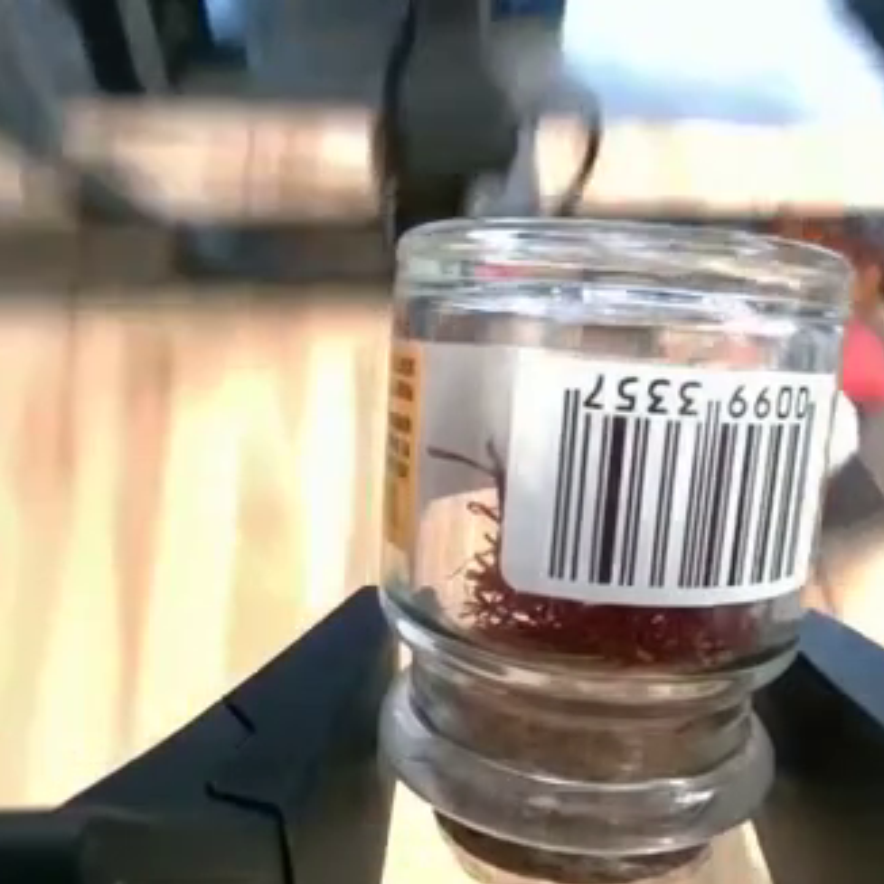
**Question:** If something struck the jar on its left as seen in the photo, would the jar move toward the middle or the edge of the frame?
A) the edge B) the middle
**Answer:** A

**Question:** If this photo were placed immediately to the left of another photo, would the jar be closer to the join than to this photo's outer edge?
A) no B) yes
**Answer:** B

